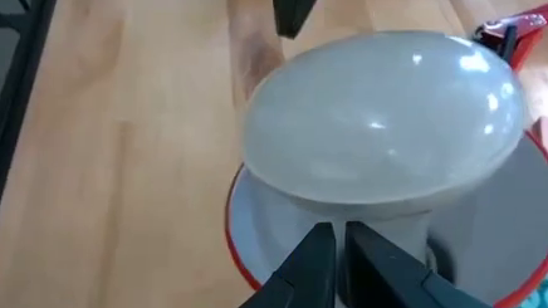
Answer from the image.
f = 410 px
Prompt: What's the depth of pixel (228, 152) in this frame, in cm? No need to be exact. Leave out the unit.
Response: 31

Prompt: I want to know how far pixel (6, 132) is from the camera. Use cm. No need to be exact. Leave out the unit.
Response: 32

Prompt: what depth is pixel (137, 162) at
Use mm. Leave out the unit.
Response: 303

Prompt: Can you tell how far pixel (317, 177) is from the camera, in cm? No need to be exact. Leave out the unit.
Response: 11

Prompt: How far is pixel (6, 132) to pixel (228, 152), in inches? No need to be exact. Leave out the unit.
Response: 6

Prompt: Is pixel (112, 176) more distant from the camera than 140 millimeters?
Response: Yes.

